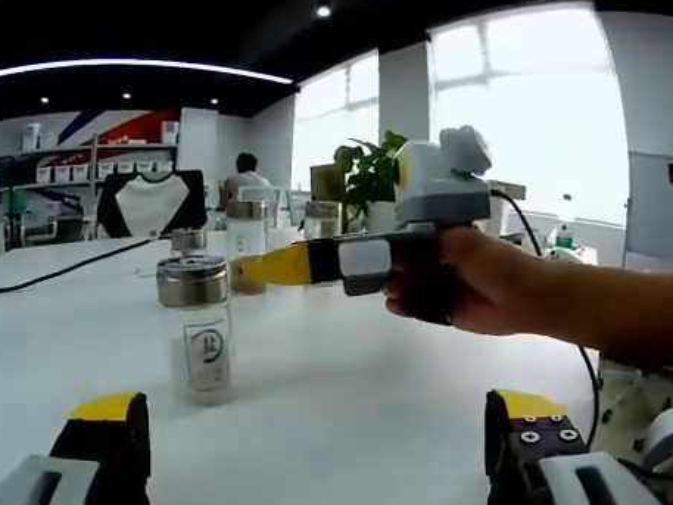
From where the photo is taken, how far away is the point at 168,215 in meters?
1.063

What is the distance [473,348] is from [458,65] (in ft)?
9.314

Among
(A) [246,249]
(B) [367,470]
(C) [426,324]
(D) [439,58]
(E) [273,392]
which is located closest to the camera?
(B) [367,470]

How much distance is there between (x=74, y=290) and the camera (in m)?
0.333

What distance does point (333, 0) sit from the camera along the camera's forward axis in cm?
229.7

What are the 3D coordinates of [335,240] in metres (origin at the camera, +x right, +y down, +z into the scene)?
(-0.001, -0.008, 0.198)

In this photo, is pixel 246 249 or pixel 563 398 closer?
pixel 563 398

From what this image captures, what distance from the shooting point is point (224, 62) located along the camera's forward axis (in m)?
3.508

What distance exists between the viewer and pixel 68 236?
2.954m

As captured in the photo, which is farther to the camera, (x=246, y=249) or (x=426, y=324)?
(x=246, y=249)

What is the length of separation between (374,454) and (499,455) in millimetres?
84

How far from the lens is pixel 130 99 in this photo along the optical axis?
12.715ft

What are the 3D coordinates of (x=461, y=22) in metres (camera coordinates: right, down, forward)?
(1.167, -2.086, 2.070)

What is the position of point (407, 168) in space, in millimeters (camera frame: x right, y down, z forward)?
(51, -60, 214)

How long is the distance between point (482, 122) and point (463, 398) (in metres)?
2.582

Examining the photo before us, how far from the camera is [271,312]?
0.334 meters

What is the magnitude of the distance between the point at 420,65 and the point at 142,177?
2.626 m

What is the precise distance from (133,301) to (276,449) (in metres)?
0.300

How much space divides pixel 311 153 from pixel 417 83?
1826mm

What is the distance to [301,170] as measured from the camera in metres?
4.184

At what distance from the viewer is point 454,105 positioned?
7.764ft

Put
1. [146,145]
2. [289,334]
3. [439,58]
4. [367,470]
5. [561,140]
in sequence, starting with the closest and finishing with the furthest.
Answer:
[367,470] < [289,334] < [561,140] < [439,58] < [146,145]

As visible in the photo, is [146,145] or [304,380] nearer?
[304,380]
